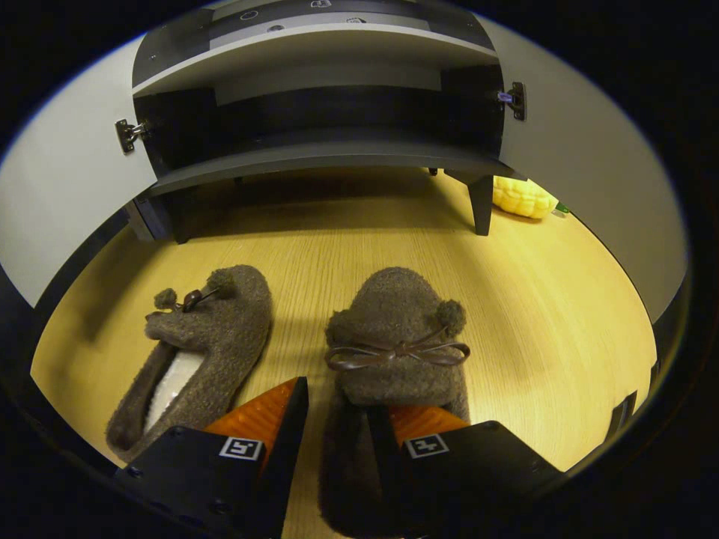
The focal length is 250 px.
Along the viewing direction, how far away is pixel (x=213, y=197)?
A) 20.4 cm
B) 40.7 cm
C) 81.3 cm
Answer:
B) 40.7 cm
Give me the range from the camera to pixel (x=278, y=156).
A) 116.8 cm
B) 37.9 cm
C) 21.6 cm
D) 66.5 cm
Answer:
C) 21.6 cm
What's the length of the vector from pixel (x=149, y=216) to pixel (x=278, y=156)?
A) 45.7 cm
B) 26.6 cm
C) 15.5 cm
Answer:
B) 26.6 cm
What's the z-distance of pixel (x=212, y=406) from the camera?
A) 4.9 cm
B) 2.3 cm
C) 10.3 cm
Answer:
C) 10.3 cm
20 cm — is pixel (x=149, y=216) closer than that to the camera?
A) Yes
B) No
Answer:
B) No
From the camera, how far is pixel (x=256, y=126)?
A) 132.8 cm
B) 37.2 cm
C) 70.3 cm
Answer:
B) 37.2 cm
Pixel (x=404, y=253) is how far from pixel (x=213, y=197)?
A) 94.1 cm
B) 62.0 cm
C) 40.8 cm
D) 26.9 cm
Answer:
C) 40.8 cm
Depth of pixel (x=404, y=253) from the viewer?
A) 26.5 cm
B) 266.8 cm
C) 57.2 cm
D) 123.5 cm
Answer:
A) 26.5 cm
